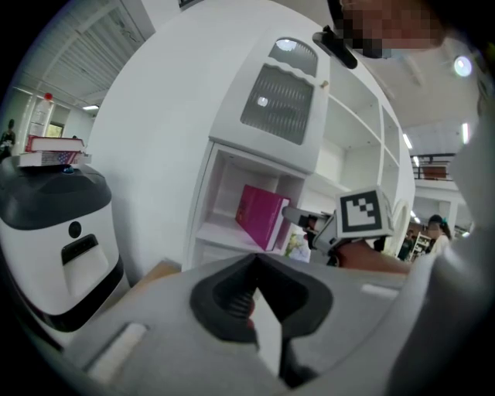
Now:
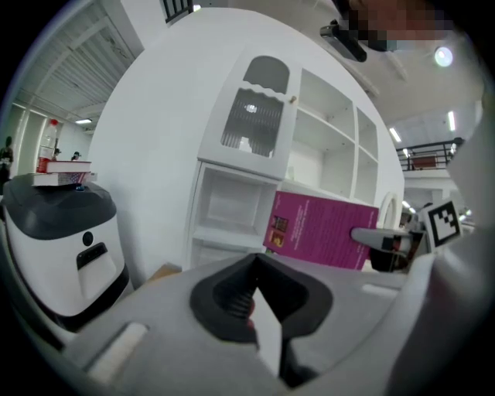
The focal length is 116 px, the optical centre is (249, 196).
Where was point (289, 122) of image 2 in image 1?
[320, 108]
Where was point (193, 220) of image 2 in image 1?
[199, 213]
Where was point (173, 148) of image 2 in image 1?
[180, 131]
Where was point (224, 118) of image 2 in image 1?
[246, 94]
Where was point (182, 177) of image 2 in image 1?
[189, 164]
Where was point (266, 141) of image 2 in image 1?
[293, 127]
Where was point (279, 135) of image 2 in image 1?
[309, 121]
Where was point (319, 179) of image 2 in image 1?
[340, 178]
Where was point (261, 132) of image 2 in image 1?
[288, 116]
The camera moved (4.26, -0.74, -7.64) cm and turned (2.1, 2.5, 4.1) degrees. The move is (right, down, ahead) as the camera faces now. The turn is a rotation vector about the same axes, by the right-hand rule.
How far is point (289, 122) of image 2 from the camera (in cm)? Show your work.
In image 1: (320, 108)
Lens distortion: too large to triangulate
Depth ≈ 37.8 cm
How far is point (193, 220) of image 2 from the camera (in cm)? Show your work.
In image 1: (199, 213)
Lens distortion: small
With the camera's turn undone = (199, 213) rotated by (-2.1, -2.5, -4.1) degrees = (194, 222)
Parallax in y = 222 - 220 = 2 px, too small to triangulate
Depth ≈ 36.0 cm
